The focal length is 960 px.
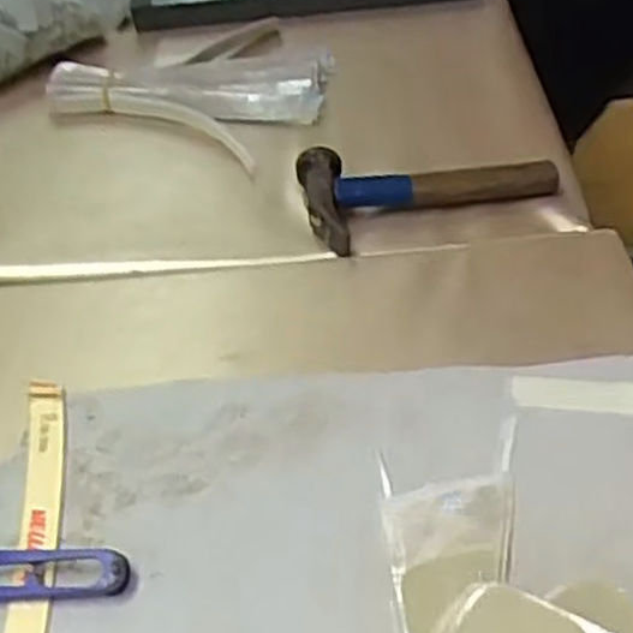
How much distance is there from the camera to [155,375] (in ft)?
1.639

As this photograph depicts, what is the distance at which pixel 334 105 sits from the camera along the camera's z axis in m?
0.711

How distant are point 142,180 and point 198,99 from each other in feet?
0.280

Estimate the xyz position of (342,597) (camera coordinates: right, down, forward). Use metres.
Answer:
(0.011, 0.116, 0.400)

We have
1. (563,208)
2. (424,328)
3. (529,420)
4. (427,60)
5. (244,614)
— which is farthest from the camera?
(427,60)

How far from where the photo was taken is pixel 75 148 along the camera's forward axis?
27.21 inches

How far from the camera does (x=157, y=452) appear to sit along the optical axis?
461 millimetres

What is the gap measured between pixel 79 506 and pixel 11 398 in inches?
3.27

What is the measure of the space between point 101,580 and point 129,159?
348 mm

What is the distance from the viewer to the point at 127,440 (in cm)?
46.7

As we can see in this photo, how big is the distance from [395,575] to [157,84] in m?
0.434

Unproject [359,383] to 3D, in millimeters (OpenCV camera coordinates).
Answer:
(22, 34, 483)

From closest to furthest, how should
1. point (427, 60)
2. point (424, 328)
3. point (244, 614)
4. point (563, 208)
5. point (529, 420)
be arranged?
point (244, 614) → point (529, 420) → point (424, 328) → point (563, 208) → point (427, 60)

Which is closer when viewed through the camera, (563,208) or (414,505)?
(414,505)

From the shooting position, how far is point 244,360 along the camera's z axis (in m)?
0.502

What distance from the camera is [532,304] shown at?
50.7 cm

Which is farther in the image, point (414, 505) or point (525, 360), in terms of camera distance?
point (525, 360)

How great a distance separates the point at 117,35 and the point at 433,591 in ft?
1.877

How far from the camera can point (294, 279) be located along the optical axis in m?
0.556

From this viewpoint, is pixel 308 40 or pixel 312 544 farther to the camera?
pixel 308 40

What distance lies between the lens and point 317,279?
1.826 ft

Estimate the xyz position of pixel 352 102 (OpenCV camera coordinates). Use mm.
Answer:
(27, -160, 716)

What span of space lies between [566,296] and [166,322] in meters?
0.217
